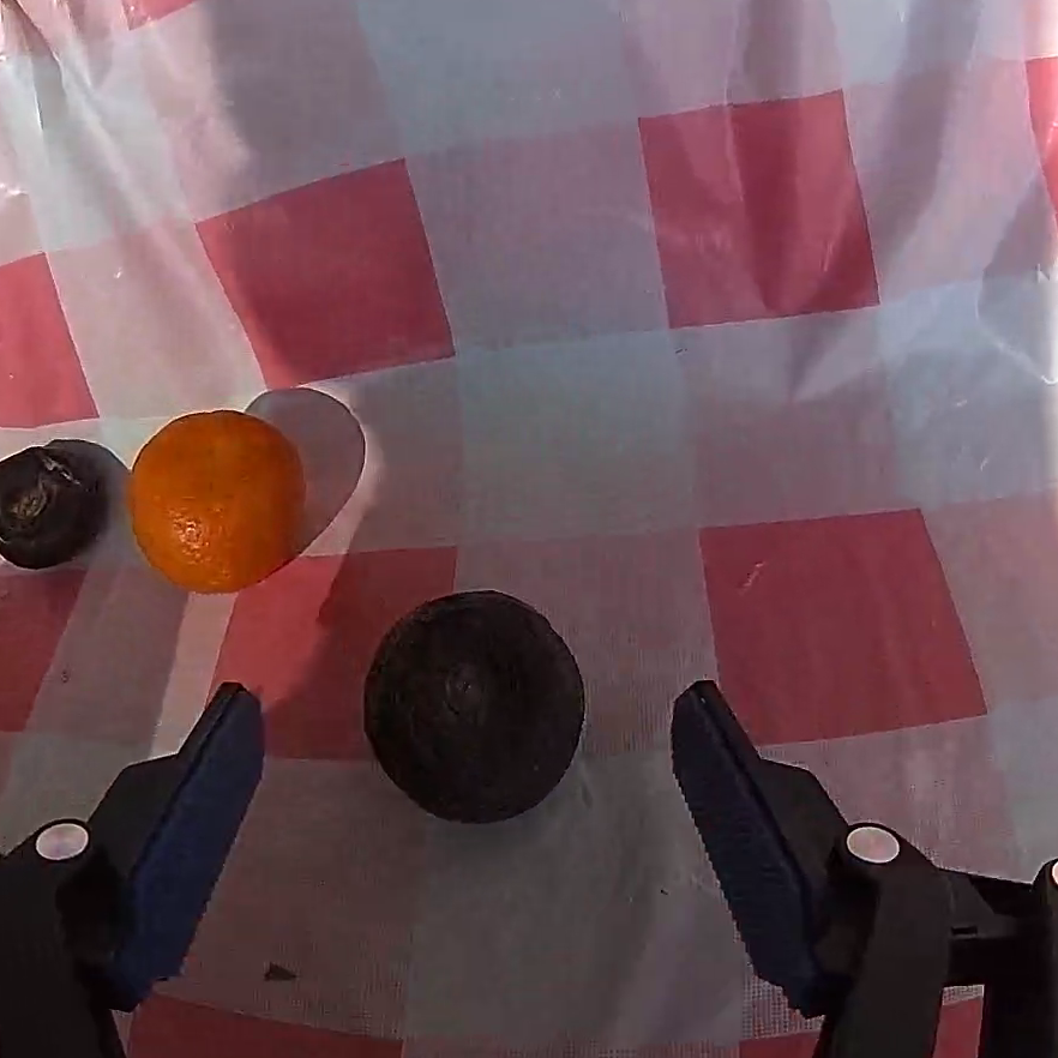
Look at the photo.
the small dark fruit @ (474, 691) depth value: 12 cm
the small dark fruit @ (474, 691) width, estimated: 4 cm
